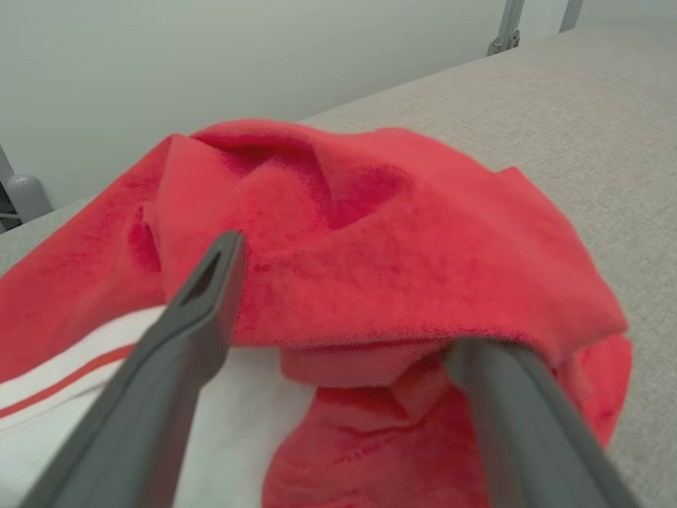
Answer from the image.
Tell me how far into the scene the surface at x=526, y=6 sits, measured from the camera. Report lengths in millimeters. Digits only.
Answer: 973
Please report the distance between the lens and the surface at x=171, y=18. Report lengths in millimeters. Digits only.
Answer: 558
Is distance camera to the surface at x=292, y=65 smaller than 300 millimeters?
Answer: No.
